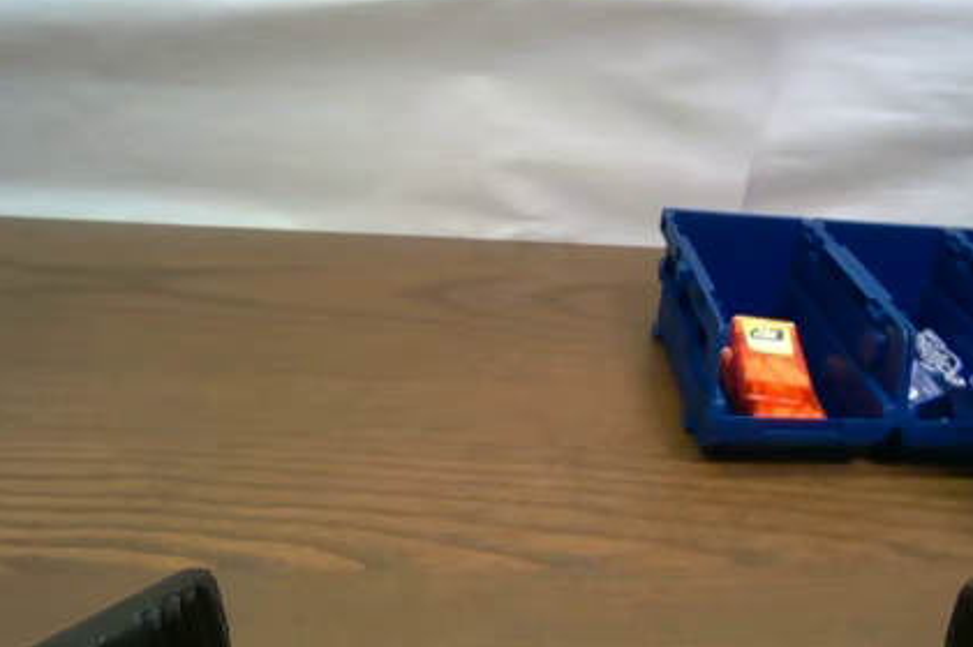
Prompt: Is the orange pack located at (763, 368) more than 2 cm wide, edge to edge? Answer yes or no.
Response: Yes.

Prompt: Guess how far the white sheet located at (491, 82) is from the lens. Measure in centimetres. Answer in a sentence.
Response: The camera sees the white sheet located at (491, 82) at a depth of 55.4 cm.

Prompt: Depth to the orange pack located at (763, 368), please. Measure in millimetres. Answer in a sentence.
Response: From where the picture was taken, the orange pack located at (763, 368) is about 396 mm away.

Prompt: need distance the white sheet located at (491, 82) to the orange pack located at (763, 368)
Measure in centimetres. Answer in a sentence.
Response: The vector from the white sheet located at (491, 82) to the orange pack located at (763, 368) has a length of 30.7 cm.

